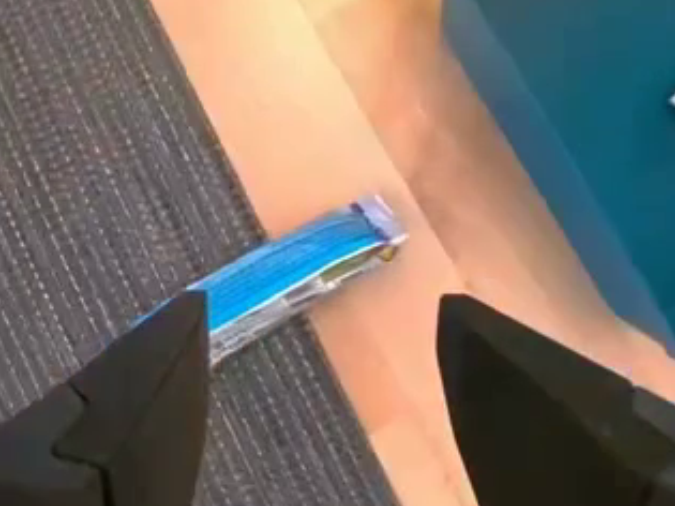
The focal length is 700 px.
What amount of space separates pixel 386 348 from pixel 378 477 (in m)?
0.053

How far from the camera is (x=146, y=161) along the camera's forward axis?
30.0 centimetres

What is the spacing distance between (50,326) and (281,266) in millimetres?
111

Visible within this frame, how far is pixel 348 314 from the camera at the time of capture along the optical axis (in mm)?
304

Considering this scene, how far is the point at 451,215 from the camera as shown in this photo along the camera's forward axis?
30.6 centimetres

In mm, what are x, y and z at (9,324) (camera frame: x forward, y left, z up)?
(296, 145, -32)

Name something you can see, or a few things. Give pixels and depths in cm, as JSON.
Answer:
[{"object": "blue bar", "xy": [277, 281], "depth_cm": 27.1}]

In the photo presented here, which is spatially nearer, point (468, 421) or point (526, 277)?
point (468, 421)

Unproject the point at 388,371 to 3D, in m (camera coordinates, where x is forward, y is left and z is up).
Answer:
(0.304, -0.021, -0.050)

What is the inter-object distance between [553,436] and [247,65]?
0.848 ft

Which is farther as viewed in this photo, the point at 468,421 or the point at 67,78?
the point at 67,78

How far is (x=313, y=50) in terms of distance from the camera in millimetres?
305

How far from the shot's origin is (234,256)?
300mm

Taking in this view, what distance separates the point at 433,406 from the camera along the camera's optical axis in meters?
0.305

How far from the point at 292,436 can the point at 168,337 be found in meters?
0.227

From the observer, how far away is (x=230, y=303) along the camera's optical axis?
27.2cm

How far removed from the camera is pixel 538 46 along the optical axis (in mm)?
308
